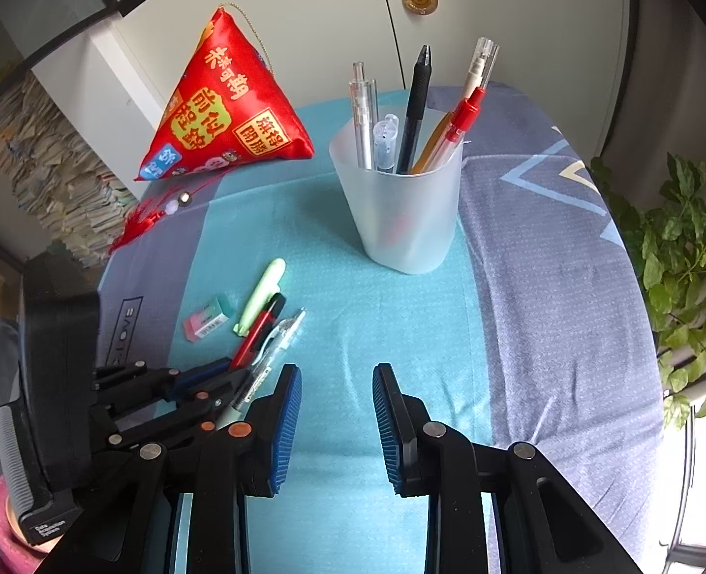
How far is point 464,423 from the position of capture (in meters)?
0.158

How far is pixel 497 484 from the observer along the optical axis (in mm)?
63

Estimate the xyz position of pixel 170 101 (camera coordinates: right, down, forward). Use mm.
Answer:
(-195, -205, 241)

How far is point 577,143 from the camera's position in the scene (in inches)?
21.84

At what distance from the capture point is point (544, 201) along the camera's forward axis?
220 millimetres

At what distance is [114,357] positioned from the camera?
238mm

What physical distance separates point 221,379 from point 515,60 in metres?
0.707

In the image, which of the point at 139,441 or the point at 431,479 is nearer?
the point at 431,479

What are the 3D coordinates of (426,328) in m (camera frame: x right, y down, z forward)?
(0.048, 0.027, 0.193)

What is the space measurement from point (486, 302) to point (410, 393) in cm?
8.0

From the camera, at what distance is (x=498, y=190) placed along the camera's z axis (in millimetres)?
234

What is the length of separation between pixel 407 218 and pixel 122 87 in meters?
0.683

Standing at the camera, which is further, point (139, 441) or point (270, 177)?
point (270, 177)

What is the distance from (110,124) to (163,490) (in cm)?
80.2

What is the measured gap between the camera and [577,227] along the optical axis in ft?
0.657

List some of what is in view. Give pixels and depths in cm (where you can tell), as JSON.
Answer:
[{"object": "cup", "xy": [400, 204], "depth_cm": 15.3}, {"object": "knife", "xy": [260, 334], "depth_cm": 21.1}, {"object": "potted plant", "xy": [685, 263]}]

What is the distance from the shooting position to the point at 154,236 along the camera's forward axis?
1.024 ft

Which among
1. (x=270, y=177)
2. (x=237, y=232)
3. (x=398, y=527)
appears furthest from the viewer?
(x=270, y=177)
